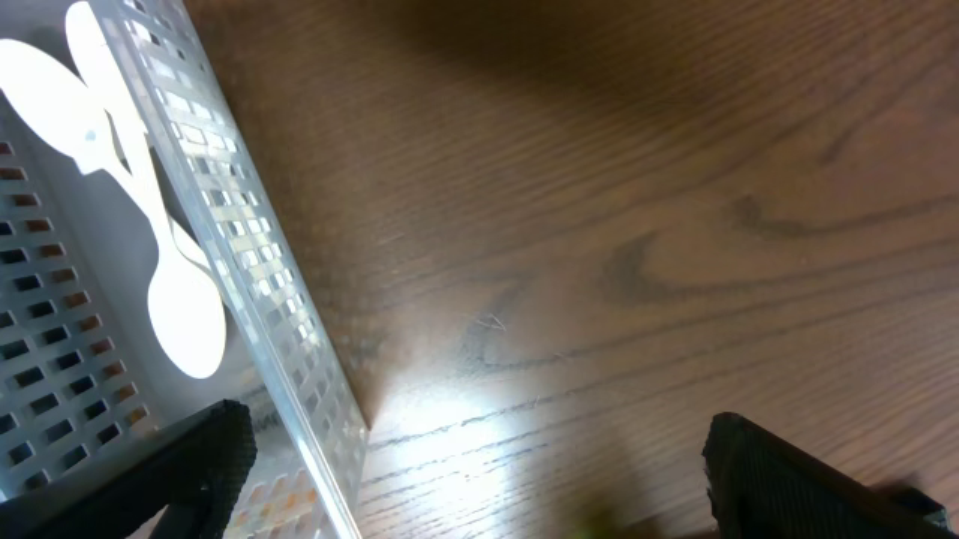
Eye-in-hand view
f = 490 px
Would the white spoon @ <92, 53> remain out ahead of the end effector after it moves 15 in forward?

No.

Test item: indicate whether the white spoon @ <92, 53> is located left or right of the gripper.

left

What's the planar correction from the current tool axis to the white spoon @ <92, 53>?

Left 7.2 in / up 2.7 in.

